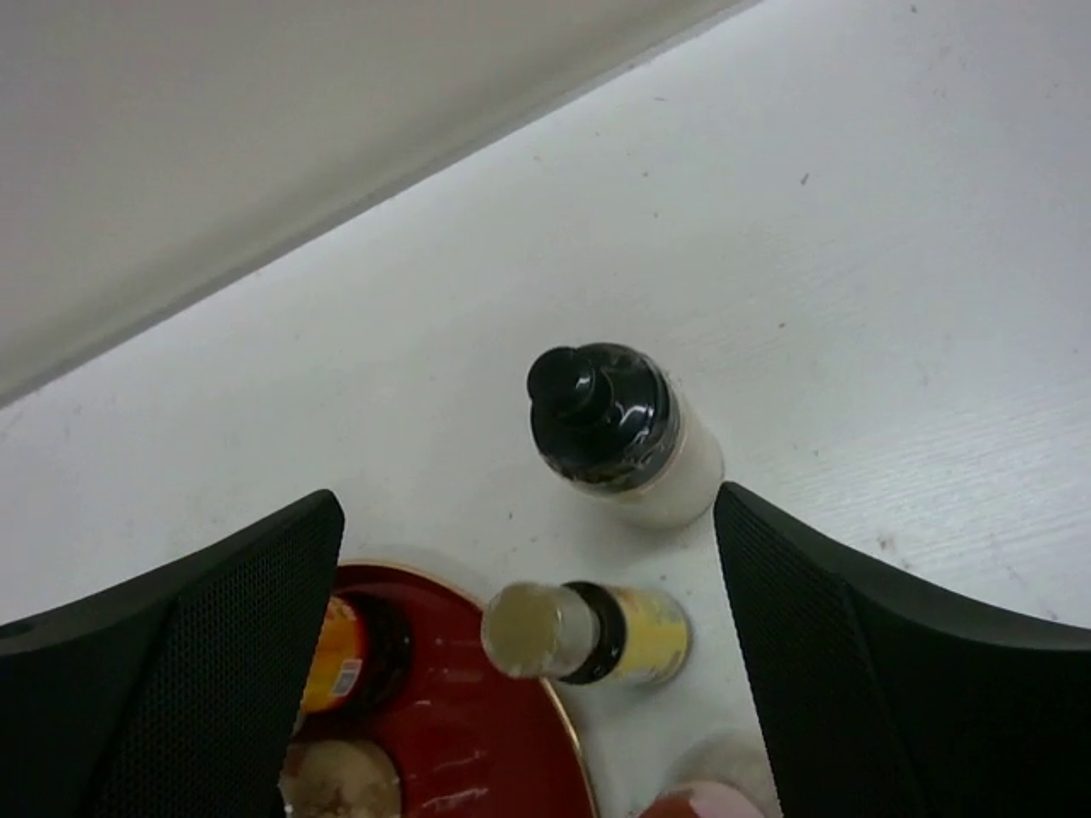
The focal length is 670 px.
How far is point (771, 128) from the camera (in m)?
0.397
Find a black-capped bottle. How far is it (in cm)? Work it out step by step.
Location: (619, 433)
Endpoints: (566, 477), (676, 391)
Size in pixels = √((676 − 566)² + (477 − 391)²) = 140 px
Actual size ≈ 5.4 cm
Depth = focal length × actual size / size in pixels = 670 × 5.4 / 140 = 25.8 cm
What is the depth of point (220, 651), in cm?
9.5
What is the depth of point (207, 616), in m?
0.092
